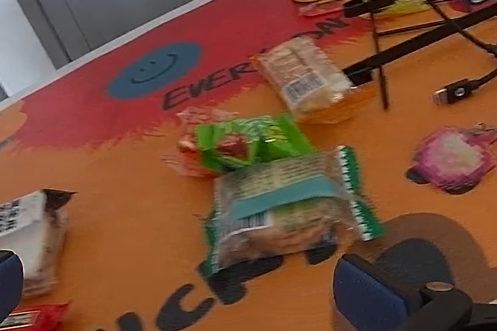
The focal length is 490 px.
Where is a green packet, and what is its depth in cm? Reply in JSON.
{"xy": [228, 145], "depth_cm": 26.2}
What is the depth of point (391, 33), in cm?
33.4
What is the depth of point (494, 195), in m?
0.19
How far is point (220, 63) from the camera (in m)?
0.41
